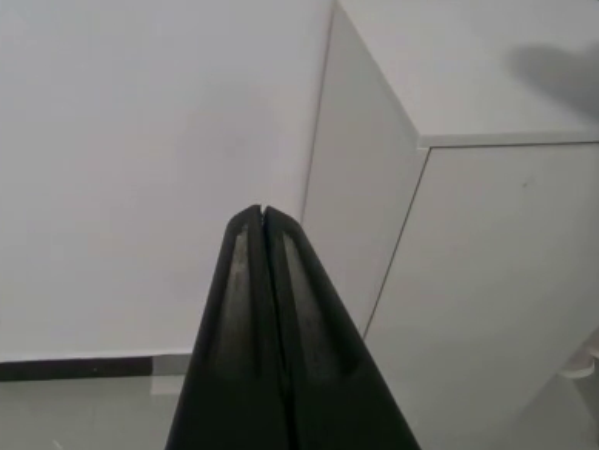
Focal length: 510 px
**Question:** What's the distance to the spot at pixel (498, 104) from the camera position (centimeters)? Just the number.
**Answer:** 42.8

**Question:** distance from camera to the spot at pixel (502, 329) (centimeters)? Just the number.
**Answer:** 60.4

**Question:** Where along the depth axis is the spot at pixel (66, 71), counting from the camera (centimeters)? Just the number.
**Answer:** 61.9

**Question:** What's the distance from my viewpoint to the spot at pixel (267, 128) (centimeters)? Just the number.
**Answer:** 73.5

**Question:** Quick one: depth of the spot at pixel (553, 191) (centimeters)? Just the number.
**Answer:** 45.1

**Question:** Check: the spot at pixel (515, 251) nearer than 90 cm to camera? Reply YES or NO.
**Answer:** YES

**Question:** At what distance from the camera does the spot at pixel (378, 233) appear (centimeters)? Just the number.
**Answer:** 50.5

